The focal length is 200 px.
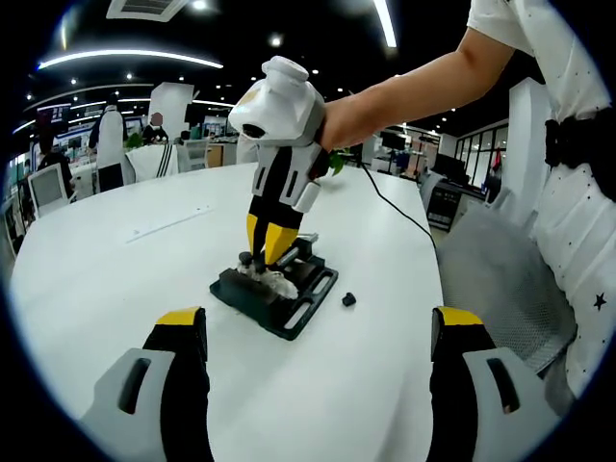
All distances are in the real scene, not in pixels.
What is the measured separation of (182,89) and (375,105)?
6450 mm

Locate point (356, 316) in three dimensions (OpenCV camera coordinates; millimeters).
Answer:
(54, 124, 246)

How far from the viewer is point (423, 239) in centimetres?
51.4

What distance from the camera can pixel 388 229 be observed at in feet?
1.790

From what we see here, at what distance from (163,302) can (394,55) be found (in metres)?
4.303

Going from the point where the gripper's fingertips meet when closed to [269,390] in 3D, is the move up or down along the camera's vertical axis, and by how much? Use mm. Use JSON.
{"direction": "down", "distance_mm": 97}

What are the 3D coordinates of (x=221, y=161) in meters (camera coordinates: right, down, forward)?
(-2.161, -1.408, 4.173)

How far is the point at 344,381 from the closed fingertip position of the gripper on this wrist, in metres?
0.110

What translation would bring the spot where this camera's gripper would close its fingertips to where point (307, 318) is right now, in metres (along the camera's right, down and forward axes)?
(-0.014, 0.058, 0.113)

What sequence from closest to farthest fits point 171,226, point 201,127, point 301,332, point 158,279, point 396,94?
point 396,94, point 301,332, point 158,279, point 171,226, point 201,127

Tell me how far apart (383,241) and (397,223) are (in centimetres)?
16.6

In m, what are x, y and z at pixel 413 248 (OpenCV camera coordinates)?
(0.236, 0.064, 0.451)

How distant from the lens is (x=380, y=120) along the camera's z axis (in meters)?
0.194

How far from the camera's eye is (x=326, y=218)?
0.560 metres

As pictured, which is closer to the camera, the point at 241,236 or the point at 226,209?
the point at 241,236

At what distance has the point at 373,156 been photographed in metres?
5.403

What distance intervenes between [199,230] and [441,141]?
7280 millimetres

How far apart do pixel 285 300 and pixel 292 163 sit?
151 mm

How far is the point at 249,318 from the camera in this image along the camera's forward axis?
218 millimetres

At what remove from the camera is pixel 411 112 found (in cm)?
18.6

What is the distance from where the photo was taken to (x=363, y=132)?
0.199 m

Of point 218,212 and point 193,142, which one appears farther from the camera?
point 193,142

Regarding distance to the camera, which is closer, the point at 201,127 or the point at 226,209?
the point at 226,209

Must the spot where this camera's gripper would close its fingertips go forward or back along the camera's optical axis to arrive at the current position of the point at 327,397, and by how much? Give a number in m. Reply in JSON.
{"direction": "forward", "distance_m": 0.022}

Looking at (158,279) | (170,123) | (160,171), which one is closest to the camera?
(158,279)

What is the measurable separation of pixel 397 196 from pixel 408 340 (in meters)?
0.866

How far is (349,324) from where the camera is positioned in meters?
0.230
